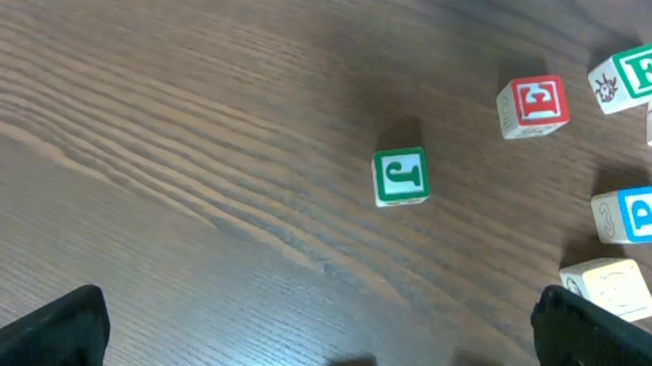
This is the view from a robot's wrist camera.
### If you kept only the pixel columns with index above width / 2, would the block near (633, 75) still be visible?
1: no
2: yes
2

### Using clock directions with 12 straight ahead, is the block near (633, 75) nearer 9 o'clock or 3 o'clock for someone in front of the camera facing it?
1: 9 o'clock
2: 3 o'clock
1

